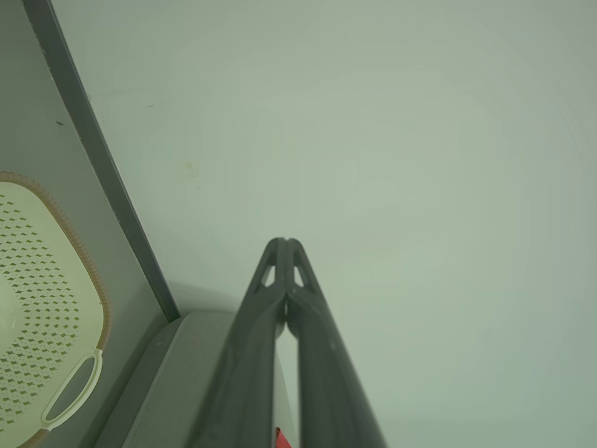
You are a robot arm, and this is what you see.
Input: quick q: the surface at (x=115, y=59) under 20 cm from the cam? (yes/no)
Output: No.
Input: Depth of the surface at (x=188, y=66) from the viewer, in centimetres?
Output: Depth: 38.8 cm.
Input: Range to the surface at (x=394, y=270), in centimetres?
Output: It's 48.8 cm away.
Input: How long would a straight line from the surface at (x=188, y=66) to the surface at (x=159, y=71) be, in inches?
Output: Looks like 1.7 in.
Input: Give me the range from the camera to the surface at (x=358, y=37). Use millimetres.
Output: I'd estimate 347 mm.
